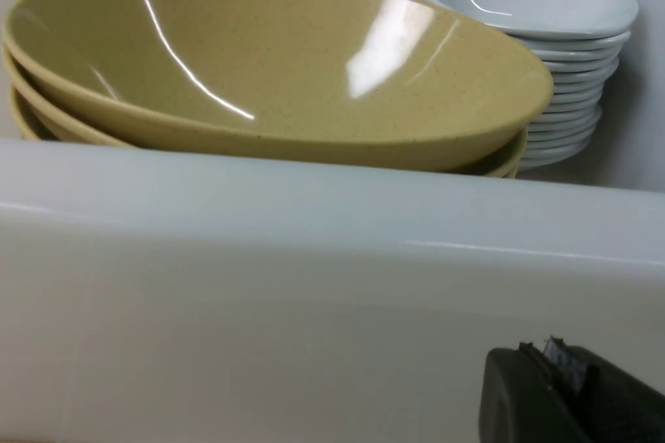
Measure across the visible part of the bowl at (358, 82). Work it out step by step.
Actual size ≈ 18.9 cm
Edges: (16, 60), (551, 93)
Size in the image = sqrt((551 - 16)^2 + (93 - 60)^2) = 536 px
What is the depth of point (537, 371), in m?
0.100
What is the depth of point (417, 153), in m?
0.181
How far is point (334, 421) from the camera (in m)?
0.202
